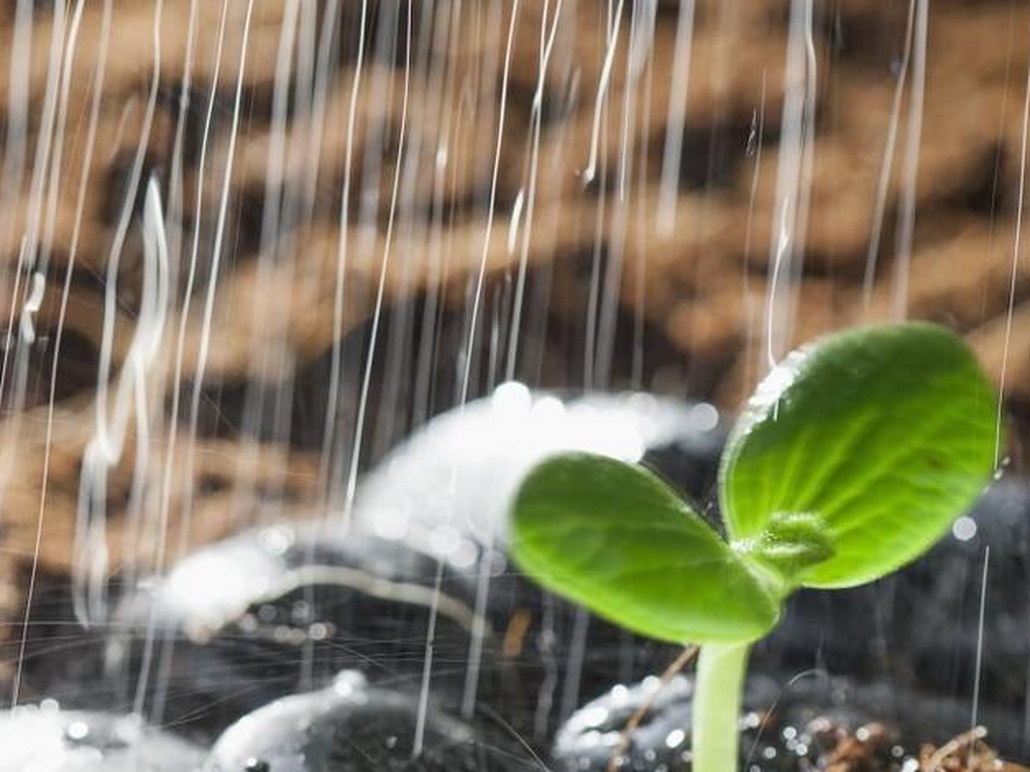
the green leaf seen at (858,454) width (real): 2.3 centimeters.
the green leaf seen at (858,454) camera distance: 26.6 centimeters.
